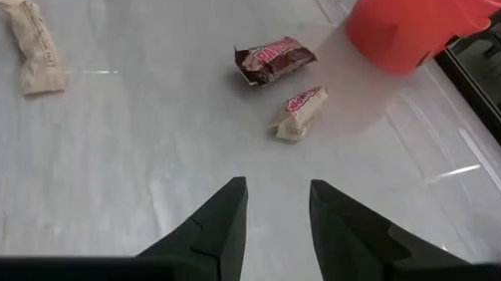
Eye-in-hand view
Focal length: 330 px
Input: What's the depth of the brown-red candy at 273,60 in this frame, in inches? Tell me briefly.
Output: In this image, the depth of the brown-red candy at 273,60 is roughly 10.8 inches.
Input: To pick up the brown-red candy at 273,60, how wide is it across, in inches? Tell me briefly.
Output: The width of the brown-red candy at 273,60 is 1.3 inches.
